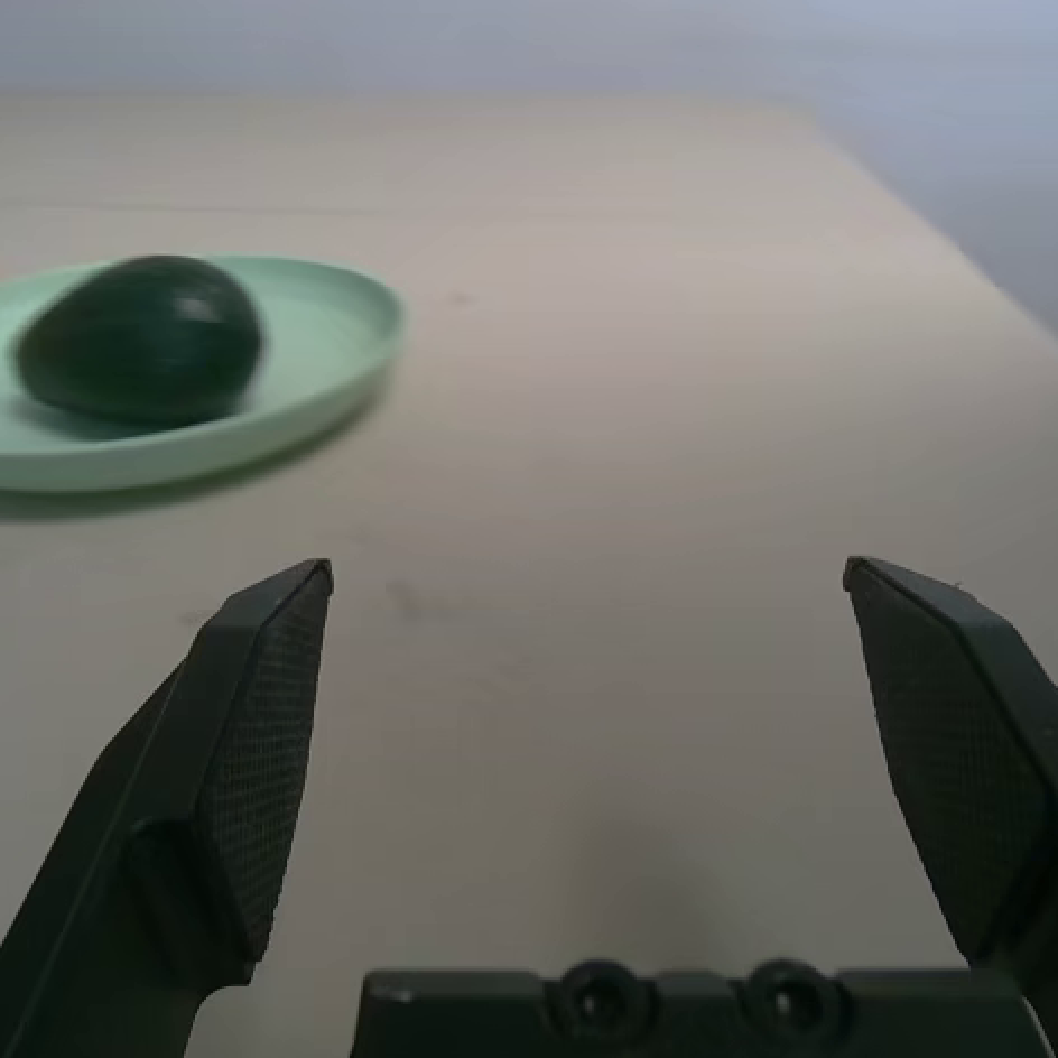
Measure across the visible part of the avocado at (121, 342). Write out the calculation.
Physical size ≈ 7.1 cm
Edge pixels: (19, 342), (263, 342)
Size in the image = 263 − 19 = 244 px
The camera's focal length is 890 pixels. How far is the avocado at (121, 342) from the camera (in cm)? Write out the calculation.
Distance from the camera = focal length × physical size / size in the image = 890 × 7.1 / 244 = 25.9 cm
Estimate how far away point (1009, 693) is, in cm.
8.9
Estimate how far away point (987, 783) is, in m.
0.089
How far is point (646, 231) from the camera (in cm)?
46.7
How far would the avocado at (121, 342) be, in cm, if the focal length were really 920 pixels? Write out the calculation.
Distance from the camera = focal length × physical size / size in the image = 920 × 7.1 / 244 = 26.8 cm
